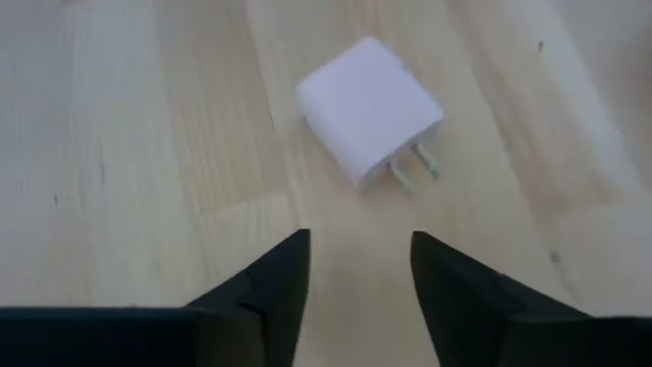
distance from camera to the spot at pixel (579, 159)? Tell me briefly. In camera coordinates, the spot at pixel (579, 159) has a depth of 13.7 centimeters.
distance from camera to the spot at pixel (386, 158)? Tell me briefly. In camera coordinates, the spot at pixel (386, 158) has a depth of 12.6 centimeters.
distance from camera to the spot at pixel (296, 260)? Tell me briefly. In camera coordinates, the spot at pixel (296, 260) has a depth of 8.2 centimeters.
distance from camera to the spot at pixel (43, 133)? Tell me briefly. In camera coordinates, the spot at pixel (43, 133) has a depth of 15.9 centimeters.
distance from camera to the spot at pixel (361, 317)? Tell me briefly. In camera coordinates, the spot at pixel (361, 317) has a depth of 13.1 centimeters.
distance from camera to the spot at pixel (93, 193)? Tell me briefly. In camera coordinates, the spot at pixel (93, 193) has a depth of 15.1 centimeters.
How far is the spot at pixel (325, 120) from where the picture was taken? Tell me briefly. The spot at pixel (325, 120) sits 12.9 centimeters from the camera.
